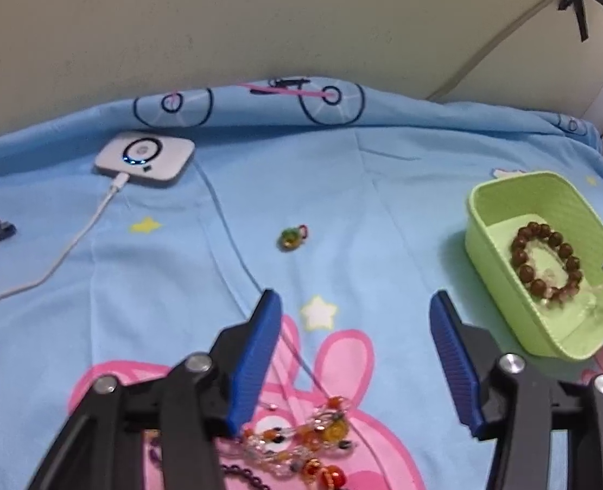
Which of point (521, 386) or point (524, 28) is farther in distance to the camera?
point (524, 28)

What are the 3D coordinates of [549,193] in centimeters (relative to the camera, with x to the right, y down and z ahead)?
(27.0, -5.3, 29.1)

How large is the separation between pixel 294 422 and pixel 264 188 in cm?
18.9

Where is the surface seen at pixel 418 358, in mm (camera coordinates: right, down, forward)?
(81, 83, 220)

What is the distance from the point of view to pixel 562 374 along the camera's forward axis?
21.1 centimetres

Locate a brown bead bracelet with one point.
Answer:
(522, 237)

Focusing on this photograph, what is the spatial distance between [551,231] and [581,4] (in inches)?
12.80

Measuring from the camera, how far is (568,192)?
0.28 meters

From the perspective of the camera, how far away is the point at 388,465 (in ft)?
0.58

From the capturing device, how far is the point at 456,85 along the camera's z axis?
353mm

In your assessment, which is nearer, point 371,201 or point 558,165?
point 371,201

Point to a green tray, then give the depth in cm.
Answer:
(513, 183), 26.7 cm

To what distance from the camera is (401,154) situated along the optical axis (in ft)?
1.08

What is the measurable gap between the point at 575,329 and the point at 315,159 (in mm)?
304

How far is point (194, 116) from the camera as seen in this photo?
11.35 inches

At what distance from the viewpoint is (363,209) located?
0.947 ft

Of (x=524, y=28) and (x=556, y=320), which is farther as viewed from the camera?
(x=524, y=28)

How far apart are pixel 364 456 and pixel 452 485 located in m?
0.07

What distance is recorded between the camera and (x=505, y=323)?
23.9cm
